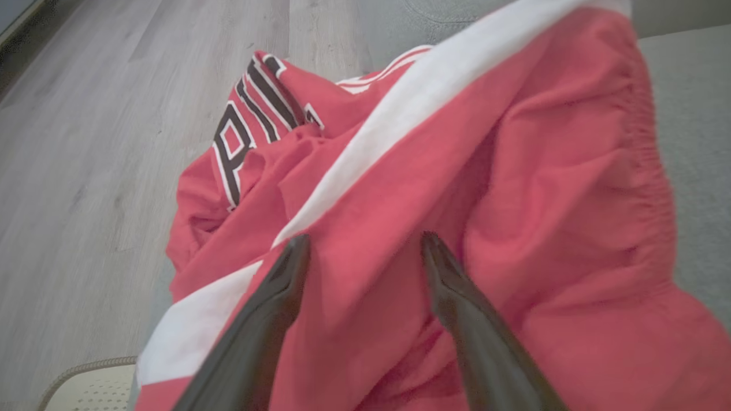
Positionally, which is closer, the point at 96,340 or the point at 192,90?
the point at 96,340

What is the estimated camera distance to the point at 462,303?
0.243ft

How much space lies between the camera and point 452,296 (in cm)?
7.7

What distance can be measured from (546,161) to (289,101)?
10.5 centimetres

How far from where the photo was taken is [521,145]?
8.9cm

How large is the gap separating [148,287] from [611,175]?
786 mm

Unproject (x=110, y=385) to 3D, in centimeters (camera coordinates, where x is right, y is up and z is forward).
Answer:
(-40.5, -28.5, 41.0)

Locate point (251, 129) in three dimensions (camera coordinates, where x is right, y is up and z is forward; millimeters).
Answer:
(-56, 38, 140)

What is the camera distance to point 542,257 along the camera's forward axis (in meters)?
0.087

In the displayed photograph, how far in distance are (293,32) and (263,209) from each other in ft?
3.702

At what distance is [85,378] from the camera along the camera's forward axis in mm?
379

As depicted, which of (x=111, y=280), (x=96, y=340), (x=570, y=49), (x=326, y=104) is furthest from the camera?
(x=111, y=280)

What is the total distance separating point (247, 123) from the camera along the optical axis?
0.469 ft

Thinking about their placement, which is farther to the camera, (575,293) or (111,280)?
(111,280)

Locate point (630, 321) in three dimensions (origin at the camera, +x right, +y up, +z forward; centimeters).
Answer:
(8.4, -3.7, 8.5)

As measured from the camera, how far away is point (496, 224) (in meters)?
0.093

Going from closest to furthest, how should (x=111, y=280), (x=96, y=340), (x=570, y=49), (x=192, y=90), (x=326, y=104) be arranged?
(x=570, y=49), (x=326, y=104), (x=96, y=340), (x=111, y=280), (x=192, y=90)

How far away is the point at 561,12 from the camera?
85 millimetres

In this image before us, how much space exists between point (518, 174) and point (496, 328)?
0.158 feet

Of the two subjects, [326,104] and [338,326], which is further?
[326,104]

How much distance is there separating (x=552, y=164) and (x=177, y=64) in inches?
53.57

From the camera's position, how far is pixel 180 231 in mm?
154

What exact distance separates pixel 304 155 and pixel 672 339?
14.0 cm
